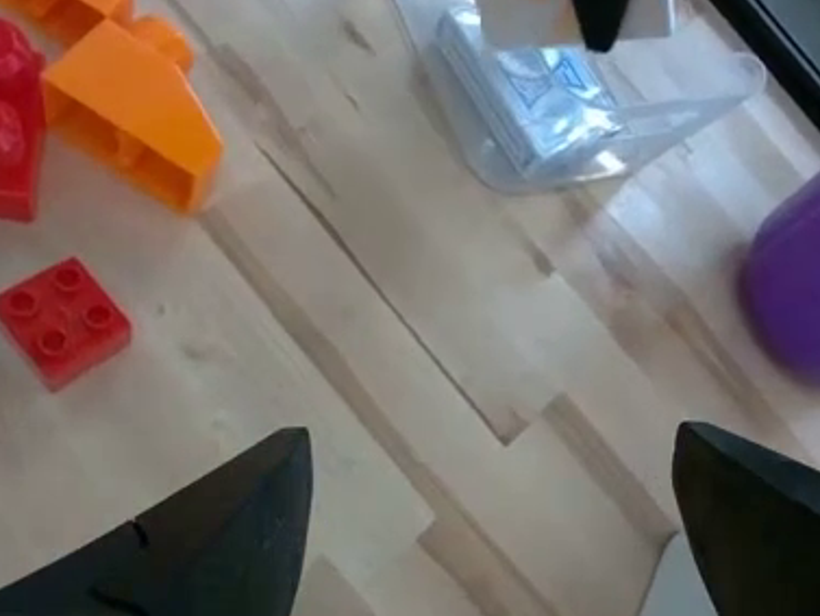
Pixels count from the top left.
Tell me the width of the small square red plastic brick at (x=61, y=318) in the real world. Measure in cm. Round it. 3 centimetres.
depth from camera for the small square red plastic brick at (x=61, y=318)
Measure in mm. 231 millimetres.
